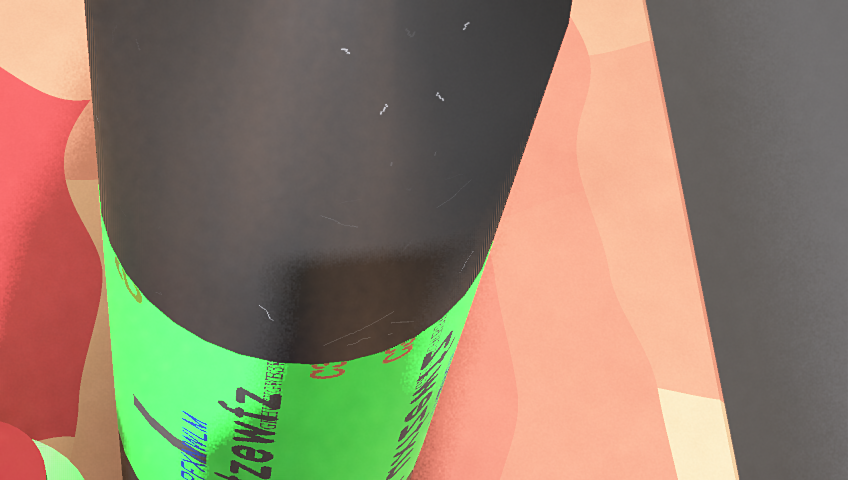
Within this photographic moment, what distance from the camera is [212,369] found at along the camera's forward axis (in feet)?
1.087

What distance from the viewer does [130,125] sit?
10.77 inches

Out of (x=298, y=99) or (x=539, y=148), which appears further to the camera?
(x=539, y=148)

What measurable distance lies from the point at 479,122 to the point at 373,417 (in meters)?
0.115

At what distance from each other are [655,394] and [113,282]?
220 millimetres

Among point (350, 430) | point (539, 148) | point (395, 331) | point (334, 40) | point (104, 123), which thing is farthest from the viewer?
point (539, 148)

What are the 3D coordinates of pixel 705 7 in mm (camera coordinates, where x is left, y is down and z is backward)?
(-254, -210, -1402)

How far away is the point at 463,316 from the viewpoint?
353 mm

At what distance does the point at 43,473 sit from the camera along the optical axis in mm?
355

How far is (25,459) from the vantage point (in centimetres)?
35.6

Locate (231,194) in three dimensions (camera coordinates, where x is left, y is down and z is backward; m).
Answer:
(0.033, -0.008, -0.270)

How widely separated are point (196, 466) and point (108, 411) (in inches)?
4.06

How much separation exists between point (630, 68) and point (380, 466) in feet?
0.761

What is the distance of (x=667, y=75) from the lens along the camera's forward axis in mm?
1357

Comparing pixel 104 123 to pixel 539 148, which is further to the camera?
pixel 539 148

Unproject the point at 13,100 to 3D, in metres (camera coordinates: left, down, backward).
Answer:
(0.139, -0.047, -0.528)

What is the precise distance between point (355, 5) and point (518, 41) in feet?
0.110

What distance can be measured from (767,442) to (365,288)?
0.946 meters

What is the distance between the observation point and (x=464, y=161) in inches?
10.62

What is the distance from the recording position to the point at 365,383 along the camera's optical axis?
0.337m

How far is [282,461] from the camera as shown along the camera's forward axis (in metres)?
0.367

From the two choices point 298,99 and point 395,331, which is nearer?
point 298,99

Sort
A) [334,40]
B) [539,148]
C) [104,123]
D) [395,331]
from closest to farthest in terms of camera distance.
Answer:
[334,40] → [104,123] → [395,331] → [539,148]
